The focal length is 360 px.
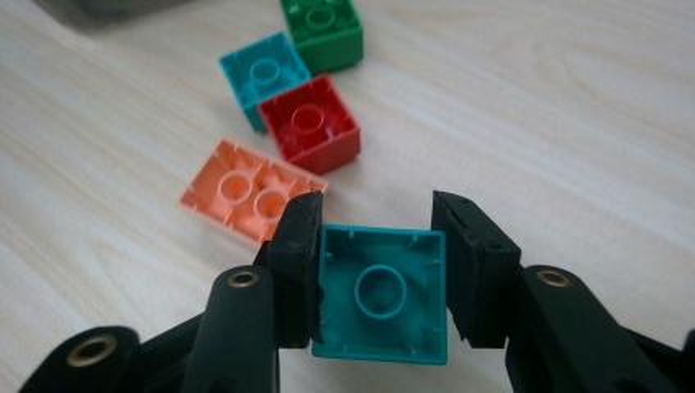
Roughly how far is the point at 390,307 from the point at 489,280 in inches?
0.93

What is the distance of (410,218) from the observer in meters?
0.15

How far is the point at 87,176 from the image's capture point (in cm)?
16.4

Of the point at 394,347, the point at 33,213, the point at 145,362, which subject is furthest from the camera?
the point at 33,213

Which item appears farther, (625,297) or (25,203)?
(25,203)

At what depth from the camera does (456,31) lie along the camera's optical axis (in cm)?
18.3

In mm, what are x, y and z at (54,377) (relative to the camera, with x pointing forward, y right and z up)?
(50, -41, -26)

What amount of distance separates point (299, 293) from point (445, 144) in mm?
109

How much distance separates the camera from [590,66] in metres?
0.17

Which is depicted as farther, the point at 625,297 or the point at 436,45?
the point at 436,45

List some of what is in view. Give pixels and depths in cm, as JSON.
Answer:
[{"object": "light blue block", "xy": [263, 79], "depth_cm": 15.9}, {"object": "green block", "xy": [322, 27], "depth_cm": 15.9}, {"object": "orange block", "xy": [249, 194], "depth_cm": 13.2}, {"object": "red block", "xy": [310, 123], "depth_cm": 14.8}]

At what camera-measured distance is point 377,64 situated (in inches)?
7.00

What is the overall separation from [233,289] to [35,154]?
17.0 cm

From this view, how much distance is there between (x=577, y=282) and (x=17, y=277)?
0.20m

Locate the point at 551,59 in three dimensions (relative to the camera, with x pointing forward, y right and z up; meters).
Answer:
(0.173, 0.100, 0.067)

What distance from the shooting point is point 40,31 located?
7.96 inches

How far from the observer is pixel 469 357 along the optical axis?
12.5 centimetres

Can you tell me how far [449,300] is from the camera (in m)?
0.09
